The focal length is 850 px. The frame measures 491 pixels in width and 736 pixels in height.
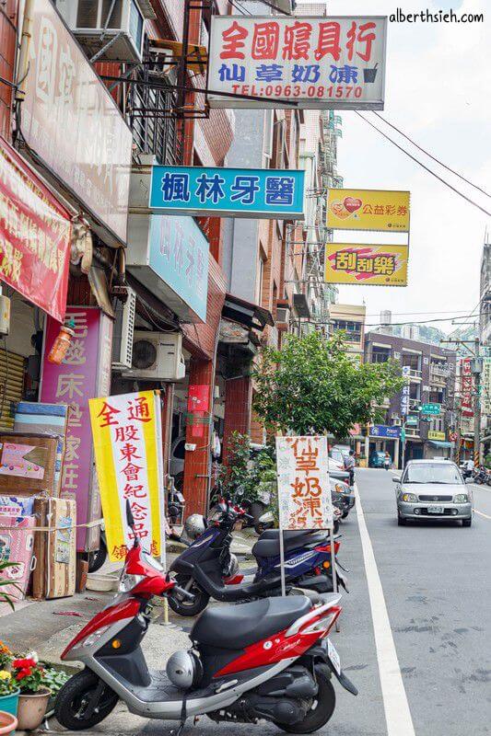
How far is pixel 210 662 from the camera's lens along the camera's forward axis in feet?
17.6

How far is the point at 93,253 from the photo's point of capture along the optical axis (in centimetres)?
954

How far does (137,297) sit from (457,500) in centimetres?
1107

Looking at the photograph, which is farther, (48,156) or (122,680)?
(48,156)

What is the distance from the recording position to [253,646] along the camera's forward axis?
207 inches

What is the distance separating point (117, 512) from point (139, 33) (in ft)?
17.3

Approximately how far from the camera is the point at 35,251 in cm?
645

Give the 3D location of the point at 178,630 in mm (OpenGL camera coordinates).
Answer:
(-658, -2573, -8320)

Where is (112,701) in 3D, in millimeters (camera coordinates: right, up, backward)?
(-846, -2129, -5422)

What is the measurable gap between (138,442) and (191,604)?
2.25 metres

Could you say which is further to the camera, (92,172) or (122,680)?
(92,172)

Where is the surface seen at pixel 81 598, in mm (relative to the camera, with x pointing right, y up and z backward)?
(-1739, -2447, -9016)

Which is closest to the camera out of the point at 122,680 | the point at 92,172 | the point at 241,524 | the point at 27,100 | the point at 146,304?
the point at 122,680

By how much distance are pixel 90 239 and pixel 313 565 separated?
169 inches

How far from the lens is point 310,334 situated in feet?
73.5

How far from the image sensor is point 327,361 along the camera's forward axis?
69.7 ft

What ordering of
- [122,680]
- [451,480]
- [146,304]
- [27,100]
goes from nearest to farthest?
[122,680] → [27,100] → [146,304] → [451,480]

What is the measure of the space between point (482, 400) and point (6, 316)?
6747 cm

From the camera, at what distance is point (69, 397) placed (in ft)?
31.4

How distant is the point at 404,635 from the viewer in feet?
27.4

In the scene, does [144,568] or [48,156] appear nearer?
[144,568]

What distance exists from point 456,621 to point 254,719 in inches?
171

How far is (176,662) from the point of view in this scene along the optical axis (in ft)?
17.3
